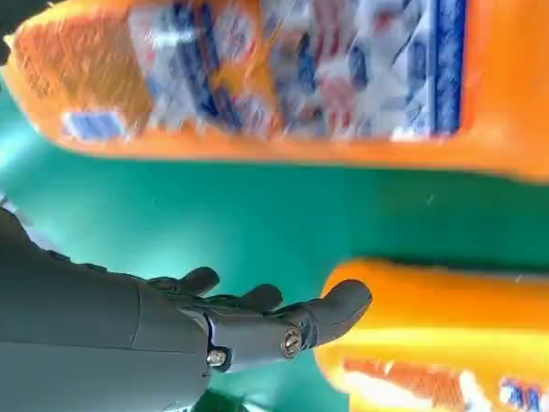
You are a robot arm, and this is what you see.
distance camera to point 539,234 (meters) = 0.186
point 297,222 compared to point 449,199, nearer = point 449,199
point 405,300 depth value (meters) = 0.208
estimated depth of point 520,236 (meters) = 0.191
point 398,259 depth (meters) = 0.238
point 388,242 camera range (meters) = 0.230
